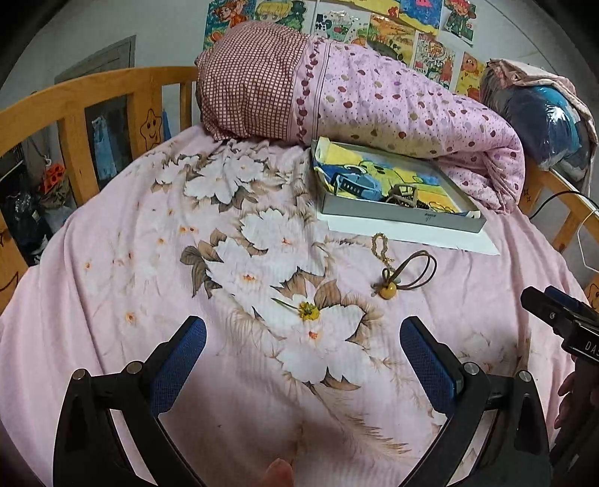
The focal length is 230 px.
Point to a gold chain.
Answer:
(380, 245)

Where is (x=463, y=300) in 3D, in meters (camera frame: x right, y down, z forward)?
(0.211, 0.062, 0.240)

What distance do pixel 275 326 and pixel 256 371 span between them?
4.9cm

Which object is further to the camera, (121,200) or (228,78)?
(228,78)

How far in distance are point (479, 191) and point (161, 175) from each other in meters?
0.74

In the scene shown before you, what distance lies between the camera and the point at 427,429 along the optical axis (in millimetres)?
125

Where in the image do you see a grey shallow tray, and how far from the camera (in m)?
(404, 216), 0.342 m

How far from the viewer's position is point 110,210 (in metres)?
0.23

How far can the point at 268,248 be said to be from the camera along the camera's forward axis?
10.33 inches

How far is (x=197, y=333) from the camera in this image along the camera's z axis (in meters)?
0.10

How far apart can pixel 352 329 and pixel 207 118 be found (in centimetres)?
57.3

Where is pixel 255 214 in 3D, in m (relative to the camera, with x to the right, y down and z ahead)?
(-0.060, -0.051, 0.295)

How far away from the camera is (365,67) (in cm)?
41.3

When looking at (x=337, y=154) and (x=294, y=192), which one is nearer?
(x=294, y=192)

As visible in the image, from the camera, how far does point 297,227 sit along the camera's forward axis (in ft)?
0.97

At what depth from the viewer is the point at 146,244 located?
22.0 cm

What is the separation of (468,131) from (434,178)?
0.17 m

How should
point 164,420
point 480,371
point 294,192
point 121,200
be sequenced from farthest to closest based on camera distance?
point 294,192
point 121,200
point 164,420
point 480,371

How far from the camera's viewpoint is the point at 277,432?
121 mm

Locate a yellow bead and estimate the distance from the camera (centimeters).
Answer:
(388, 291), 22.7 centimeters
